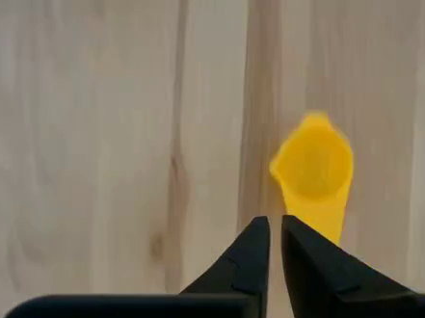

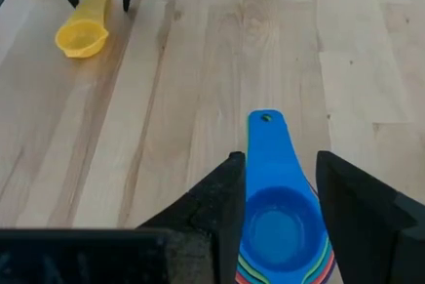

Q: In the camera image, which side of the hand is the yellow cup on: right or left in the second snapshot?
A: left
